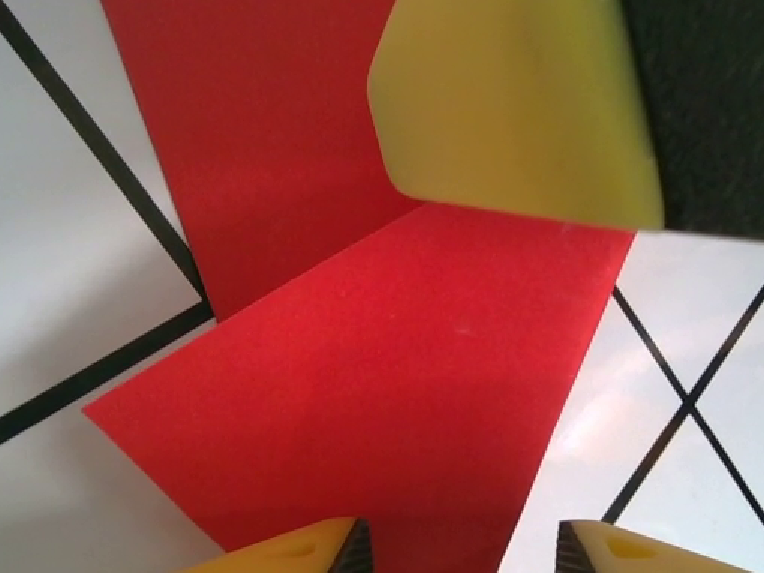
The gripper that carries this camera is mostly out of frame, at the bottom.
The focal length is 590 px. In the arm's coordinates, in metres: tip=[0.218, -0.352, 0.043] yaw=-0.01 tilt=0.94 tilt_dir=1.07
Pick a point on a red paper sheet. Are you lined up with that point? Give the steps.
Red paper sheet: pixel (390, 390)
Where the gripper would land if lowered vertically: (419, 545)
Gap right in the picture ≈ -0.010 m
Gap up in the picture ≈ 0.025 m
Picture right, in the arm's axes = (cos(yaw), sin(yaw)) = (cos(-0.01), sin(-0.01)) = (1.000, -0.010)
Picture up, in the arm's axes = (-sin(yaw), cos(yaw)) = (0.010, 1.000)
Move = gap right × picture right + gap up × picture up = -0.010 × (1.000, -0.010) + 0.025 × (0.010, 1.000) = (-0.010, 0.025) m
Goal = tip + move = (0.218, -0.352) + (-0.010, 0.025) = (0.208, -0.327) m
Length of the move = √((-0.010)² + 0.025²) = 0.027 m
Lined up (within 0.02 m)? 0.027 ≥ 0.02, so no
